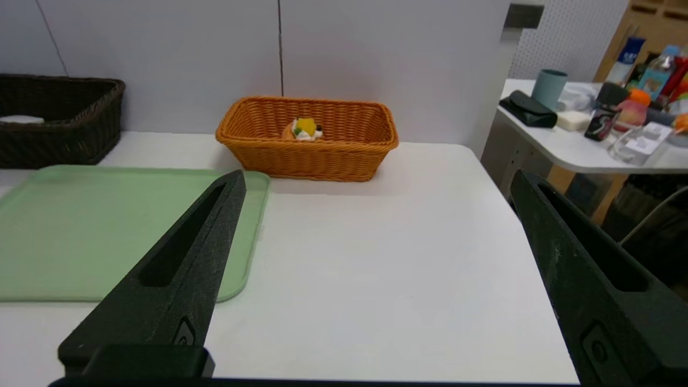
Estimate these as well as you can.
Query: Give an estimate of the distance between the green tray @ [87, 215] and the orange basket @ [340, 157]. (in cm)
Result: 37.8 centimeters
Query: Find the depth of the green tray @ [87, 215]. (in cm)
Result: 49.6 centimeters
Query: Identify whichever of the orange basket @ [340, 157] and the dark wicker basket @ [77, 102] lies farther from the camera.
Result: the dark wicker basket
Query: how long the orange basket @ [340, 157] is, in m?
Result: 0.283 meters
